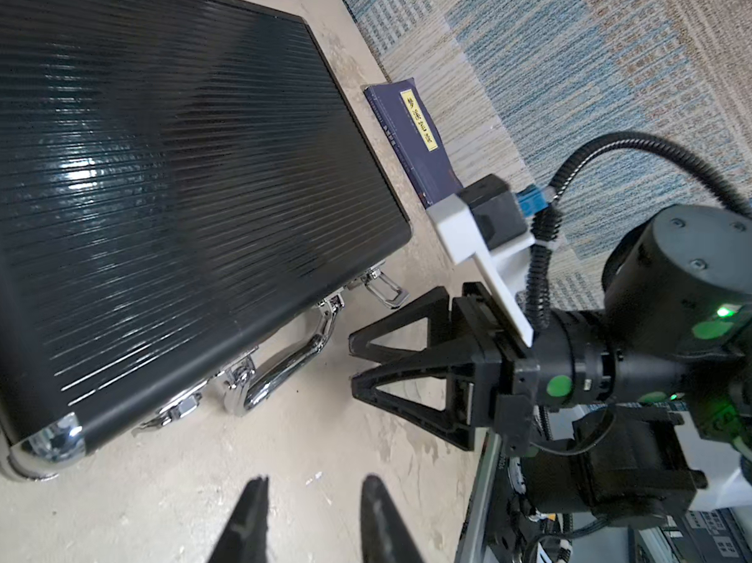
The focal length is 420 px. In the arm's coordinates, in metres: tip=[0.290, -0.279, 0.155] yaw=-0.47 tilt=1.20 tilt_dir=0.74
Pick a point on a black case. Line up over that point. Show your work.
Black case: at (122, 165)
Where the gripper would land: (103, 525)
Gap right in the picture ~ -0.047 m (as if seen from straight overhead; perspective puts the point's pixel right of the landing spot)
Gap up in the picture ~ 0.124 m
Picture right, in the arm's axes = (cos(yaw), sin(yaw)) = (cos(-0.47), sin(-0.47)) = (0.892, -0.453)
Picture up, in the arm's axes = (-sin(yaw), cos(yaw)) = (0.453, 0.892)
Move = gap right * picture right + gap up * picture up = -0.047 * (0.892, -0.453) + 0.124 * (0.453, 0.892) = (0.014, 0.132) m
Goal = tip + move = (0.290, -0.279) + (0.014, 0.132) = (0.304, -0.147) m
Length of the move = sqrt(0.014**2 + 0.132**2) = 0.133 m
Lined up before the move (within 0.02 m)? 0.133 >= 0.02, so no
